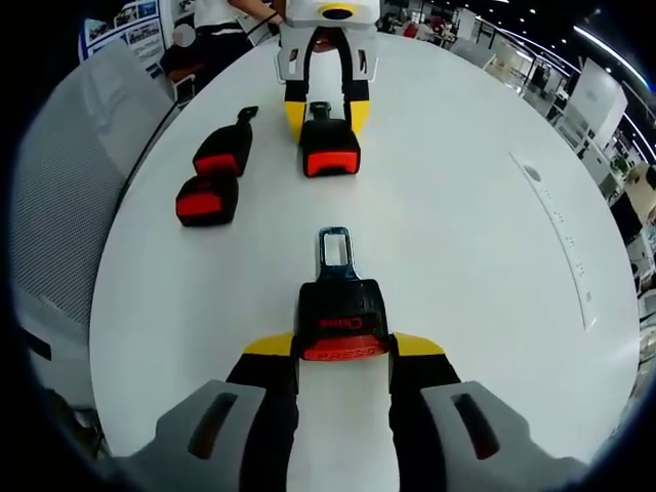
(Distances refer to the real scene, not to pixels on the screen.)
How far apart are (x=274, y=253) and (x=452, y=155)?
0.24 meters

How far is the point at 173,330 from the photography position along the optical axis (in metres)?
0.12

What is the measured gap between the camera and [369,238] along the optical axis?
16.6 cm

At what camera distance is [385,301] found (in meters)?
0.14

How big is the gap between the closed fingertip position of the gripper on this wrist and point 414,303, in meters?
0.06

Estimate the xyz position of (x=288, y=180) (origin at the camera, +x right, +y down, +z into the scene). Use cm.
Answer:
(-4.4, -5.8, 19.2)

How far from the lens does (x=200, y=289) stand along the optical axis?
0.14 metres

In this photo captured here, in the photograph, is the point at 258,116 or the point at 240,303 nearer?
the point at 240,303

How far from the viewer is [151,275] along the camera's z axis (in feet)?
0.45

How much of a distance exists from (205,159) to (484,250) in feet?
0.89

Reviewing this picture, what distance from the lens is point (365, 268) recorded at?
6.07 inches

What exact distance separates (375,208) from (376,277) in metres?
0.06

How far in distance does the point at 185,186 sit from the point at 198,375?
0.15 meters

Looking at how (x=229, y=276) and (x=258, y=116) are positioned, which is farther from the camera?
(x=258, y=116)

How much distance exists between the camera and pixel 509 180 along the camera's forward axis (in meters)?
0.23

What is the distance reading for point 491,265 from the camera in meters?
0.16

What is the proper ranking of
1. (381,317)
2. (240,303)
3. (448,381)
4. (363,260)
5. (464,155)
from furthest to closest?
(464,155)
(363,260)
(240,303)
(381,317)
(448,381)

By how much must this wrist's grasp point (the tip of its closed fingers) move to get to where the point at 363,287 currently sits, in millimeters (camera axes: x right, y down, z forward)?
(12, -36, 0)

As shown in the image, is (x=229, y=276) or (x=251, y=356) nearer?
(x=251, y=356)

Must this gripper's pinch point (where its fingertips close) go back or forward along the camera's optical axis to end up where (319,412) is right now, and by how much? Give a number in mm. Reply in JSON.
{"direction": "back", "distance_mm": 21}

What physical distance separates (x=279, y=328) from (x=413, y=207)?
0.485 ft

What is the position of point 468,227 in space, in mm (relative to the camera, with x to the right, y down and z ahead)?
(125, -16, 178)

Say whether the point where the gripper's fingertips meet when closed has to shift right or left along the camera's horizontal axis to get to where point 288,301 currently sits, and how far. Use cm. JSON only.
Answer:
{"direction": "left", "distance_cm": 3.6}

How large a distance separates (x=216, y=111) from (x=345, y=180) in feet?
0.92

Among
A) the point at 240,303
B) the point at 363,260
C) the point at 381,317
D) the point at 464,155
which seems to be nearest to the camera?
the point at 381,317

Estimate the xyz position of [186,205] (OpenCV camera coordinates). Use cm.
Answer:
(-12.2, -3.1, 14.4)

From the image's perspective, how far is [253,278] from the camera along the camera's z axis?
0.479 ft
